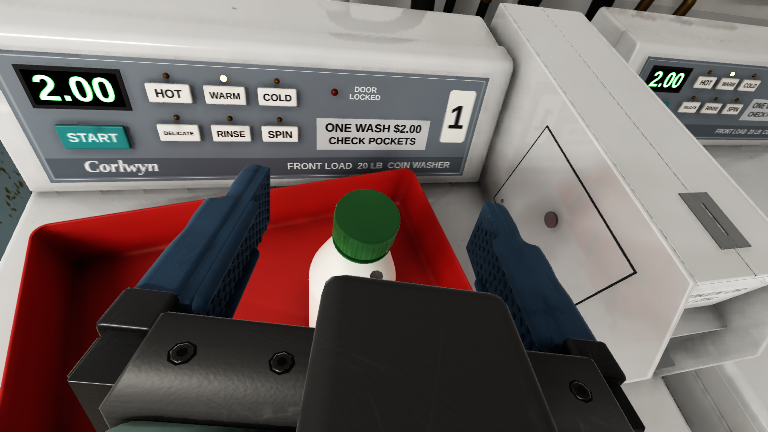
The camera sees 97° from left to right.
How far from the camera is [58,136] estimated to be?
0.35m

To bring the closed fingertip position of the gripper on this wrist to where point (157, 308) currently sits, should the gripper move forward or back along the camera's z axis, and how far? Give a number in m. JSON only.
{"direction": "back", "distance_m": 0.080}

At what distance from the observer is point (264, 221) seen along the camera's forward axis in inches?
5.73

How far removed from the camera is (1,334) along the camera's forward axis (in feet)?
1.00

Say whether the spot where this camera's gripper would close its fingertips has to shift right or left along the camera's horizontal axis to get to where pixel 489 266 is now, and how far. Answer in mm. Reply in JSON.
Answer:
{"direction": "right", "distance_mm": 47}

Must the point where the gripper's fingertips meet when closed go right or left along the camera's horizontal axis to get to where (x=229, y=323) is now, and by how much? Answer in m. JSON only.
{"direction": "left", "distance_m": 0.027}

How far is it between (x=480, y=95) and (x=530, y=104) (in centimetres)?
6.1

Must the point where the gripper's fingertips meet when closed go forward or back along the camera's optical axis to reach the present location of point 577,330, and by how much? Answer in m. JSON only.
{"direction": "back", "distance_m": 0.060}

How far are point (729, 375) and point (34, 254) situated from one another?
0.74m

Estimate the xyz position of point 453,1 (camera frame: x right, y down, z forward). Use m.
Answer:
(0.121, -0.374, 0.598)

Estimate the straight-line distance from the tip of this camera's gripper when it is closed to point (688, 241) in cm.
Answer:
25.9

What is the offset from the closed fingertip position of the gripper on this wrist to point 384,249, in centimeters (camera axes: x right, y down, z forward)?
(0.4, 2.2, 3.9)

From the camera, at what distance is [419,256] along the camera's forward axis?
0.42m

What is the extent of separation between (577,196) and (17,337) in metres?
0.47

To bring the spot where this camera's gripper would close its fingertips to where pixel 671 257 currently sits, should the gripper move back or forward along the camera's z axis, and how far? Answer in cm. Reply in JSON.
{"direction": "forward", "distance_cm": 9.5}

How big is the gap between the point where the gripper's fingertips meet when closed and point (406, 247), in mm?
270

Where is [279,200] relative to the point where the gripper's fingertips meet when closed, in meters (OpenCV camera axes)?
(-0.110, -0.014, 0.215)

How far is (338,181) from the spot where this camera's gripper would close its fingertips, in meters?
0.23

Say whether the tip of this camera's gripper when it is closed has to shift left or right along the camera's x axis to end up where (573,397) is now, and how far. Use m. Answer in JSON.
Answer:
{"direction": "right", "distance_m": 0.042}

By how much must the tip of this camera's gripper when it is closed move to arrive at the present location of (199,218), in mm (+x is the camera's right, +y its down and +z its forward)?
(-55, 3, -50)
